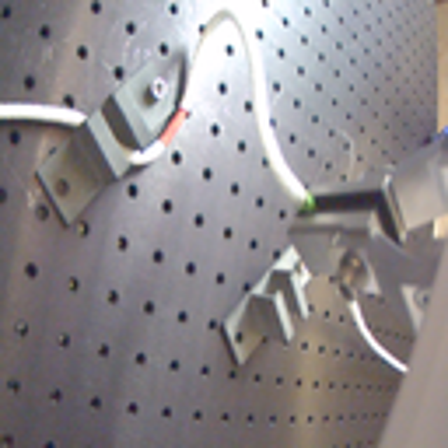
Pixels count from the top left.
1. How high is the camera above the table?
around 0.212 m
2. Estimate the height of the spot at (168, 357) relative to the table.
around 0.000 m
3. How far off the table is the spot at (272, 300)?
around 0.026 m
